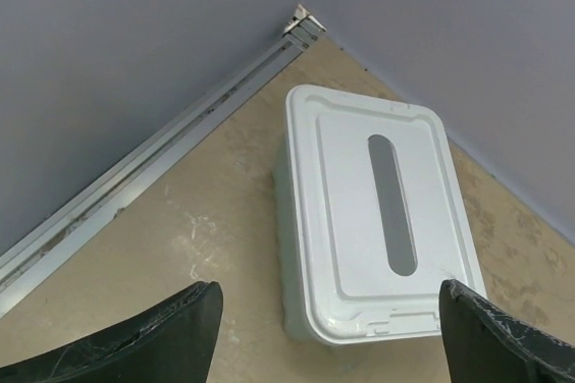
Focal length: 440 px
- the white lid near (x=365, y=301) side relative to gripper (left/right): right
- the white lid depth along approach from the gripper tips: 14.1 cm
